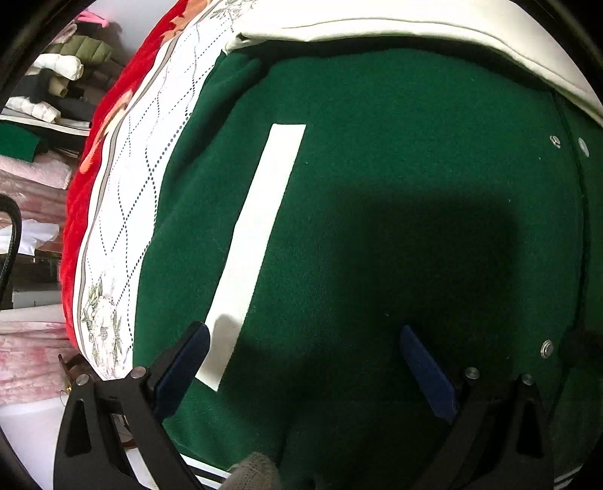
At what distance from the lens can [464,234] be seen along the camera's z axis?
86mm

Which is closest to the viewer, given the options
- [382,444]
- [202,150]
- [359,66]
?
[382,444]

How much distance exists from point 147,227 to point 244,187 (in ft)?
0.33

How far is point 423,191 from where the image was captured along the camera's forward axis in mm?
93

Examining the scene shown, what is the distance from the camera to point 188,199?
0.420ft

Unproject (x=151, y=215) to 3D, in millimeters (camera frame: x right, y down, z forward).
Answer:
(-121, -34, 156)

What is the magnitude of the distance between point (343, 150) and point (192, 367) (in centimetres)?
12.4

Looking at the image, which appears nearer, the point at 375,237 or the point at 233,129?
the point at 375,237

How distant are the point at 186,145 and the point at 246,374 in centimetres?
14.7

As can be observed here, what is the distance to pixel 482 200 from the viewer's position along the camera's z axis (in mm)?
83

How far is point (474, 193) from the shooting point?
8.4 centimetres

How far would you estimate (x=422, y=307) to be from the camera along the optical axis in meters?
0.09

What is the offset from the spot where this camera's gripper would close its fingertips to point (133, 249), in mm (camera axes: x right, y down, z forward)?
(-148, -41, 33)

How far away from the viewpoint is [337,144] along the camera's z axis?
0.11 m

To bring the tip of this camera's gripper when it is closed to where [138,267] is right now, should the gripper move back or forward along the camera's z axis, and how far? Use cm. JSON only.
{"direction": "forward", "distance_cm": 2.8}

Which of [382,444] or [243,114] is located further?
[243,114]

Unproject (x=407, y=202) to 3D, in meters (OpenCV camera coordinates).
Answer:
(0.048, -0.024, 0.095)

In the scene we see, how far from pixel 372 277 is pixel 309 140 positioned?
77 mm

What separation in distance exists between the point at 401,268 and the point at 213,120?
146 mm

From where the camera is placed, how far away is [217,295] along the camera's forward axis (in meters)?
0.12

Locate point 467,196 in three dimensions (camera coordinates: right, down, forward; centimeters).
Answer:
(7.7, -2.8, 8.5)

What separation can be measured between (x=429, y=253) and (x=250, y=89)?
149 millimetres

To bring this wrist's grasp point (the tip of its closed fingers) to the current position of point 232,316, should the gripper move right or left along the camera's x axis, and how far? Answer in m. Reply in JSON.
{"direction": "left", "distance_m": 0.037}

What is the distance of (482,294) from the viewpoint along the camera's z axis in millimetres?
82

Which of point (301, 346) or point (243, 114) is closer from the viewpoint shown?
point (301, 346)

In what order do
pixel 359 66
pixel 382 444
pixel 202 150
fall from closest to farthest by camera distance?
pixel 382 444 → pixel 359 66 → pixel 202 150

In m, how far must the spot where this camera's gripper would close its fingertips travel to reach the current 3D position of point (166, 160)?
0.16
